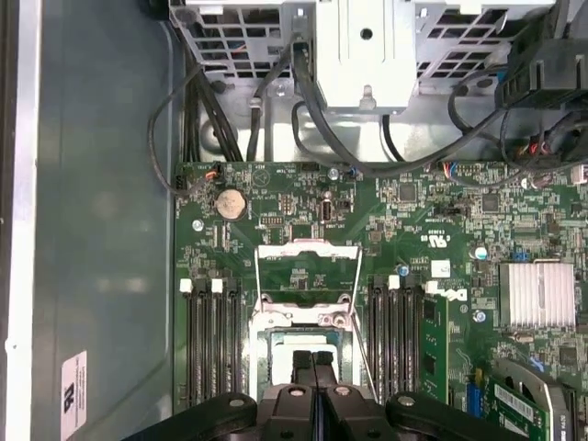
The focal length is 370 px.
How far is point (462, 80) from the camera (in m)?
0.27
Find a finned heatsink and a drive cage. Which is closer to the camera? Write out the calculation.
Finned heatsink: pixel (537, 294), depth ≈ 24.2 cm
Drive cage: pixel (367, 47), depth ≈ 17.5 cm
Comparison: 17.5 < 24.2
Closer: drive cage
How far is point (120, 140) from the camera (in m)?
0.18
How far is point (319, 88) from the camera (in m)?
0.18
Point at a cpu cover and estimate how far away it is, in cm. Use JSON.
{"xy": [308, 251], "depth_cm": 25.3}
